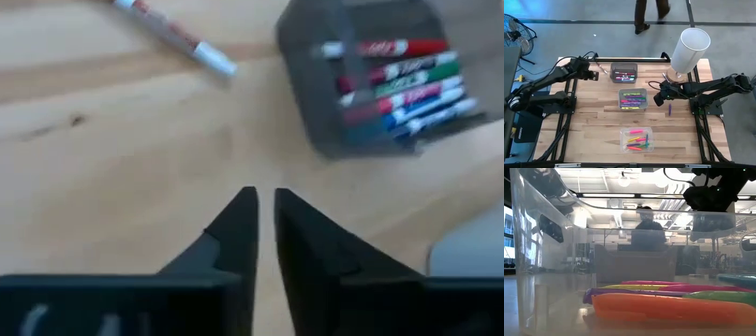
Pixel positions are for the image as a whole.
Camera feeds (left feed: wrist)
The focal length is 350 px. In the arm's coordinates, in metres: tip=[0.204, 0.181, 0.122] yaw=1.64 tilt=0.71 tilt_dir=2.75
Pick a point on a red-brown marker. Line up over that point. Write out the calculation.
Red-brown marker: at (157, 20)
Where the gripper would land: (190, 225)
Error right in the picture ~ -0.030 m
Error up in the picture ~ 0.130 m
Picture right, in the arm's axes = (cos(yaw), sin(yaw)) = (cos(1.64), sin(1.64)) = (-0.069, 0.998)
Picture up, in the arm's axes = (-sin(yaw), cos(yaw)) = (-0.998, -0.069)
Move = error right * picture right + error up * picture up = -0.030 * (-0.069, 0.998) + 0.130 * (-0.998, -0.069) = (-0.128, -0.039) m
Goal = tip + move = (0.204, 0.181) + (-0.128, -0.039) = (0.076, 0.142) m
Length of the move = sqrt((-0.128)**2 + (-0.039)**2) = 0.134 m
Lined up already (within 0.02 m)? 0.134 >= 0.02, so no
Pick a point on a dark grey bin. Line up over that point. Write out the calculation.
Dark grey bin: at (323, 46)
Where the gripper would land: (190, 225)
Error right in the picture ~ 0.069 m
Error up in the picture ~ 0.108 m
Picture right, in the arm's axes = (cos(yaw), sin(yaw)) = (cos(1.64), sin(1.64)) = (-0.069, 0.998)
Picture up, in the arm's axes = (-sin(yaw), cos(yaw)) = (-0.998, -0.069)
Move = error right * picture right + error up * picture up = 0.069 * (-0.069, 0.998) + 0.108 * (-0.998, -0.069) = (-0.113, 0.061) m
Goal = tip + move = (0.204, 0.181) + (-0.113, 0.061) = (0.091, 0.242) m
Length of the move = sqrt((-0.113)**2 + 0.061**2) = 0.128 m
Lined up already (within 0.02 m)? 0.128 >= 0.02, so no
